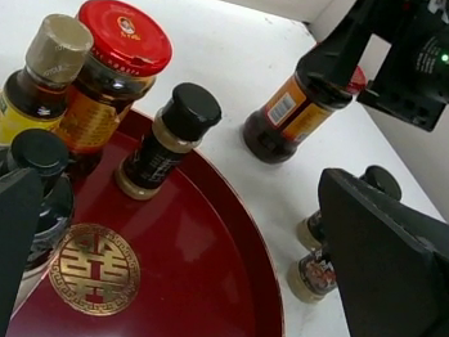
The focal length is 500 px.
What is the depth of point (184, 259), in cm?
40.4
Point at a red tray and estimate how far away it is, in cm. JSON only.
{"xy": [153, 326], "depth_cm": 35.0}
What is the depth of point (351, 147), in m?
0.697
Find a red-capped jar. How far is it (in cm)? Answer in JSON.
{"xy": [130, 53], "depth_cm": 30.6}
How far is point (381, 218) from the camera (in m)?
0.102
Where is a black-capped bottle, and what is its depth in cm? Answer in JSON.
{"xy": [191, 113], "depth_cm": 35.3}
